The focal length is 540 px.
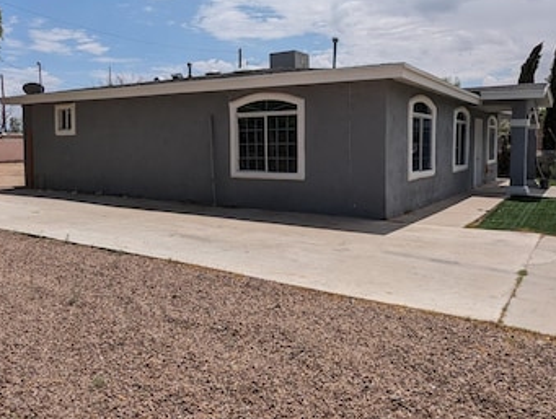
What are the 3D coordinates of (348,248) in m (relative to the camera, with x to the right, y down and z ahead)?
(0.97, 0.52, 7.59)

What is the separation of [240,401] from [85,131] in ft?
41.3

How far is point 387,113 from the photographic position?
9.45m

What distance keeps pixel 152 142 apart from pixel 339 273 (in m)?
7.96

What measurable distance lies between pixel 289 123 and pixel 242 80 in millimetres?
1299

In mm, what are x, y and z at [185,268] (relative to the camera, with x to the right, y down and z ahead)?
(-1100, 675, 6478)

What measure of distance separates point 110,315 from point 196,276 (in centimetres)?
143

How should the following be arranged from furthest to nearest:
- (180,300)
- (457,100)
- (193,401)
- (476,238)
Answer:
1. (457,100)
2. (476,238)
3. (180,300)
4. (193,401)

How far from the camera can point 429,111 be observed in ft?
39.0

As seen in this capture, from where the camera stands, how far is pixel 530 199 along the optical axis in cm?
1378

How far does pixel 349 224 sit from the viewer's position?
948 cm

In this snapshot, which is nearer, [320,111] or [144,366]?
[144,366]

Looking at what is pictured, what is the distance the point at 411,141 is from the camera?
10774mm

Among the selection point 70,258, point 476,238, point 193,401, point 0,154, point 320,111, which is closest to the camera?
point 193,401

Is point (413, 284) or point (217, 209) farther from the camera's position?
point (217, 209)

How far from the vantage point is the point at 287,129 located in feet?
34.9

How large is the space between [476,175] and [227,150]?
905 cm

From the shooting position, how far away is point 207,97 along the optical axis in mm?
11651

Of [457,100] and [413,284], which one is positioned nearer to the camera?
[413,284]

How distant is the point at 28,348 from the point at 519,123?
524 inches

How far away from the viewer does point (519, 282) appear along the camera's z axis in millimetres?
5943

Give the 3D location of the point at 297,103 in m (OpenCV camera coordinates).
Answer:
(0.38, -2.07, 10.31)

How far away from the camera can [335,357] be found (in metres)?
3.88
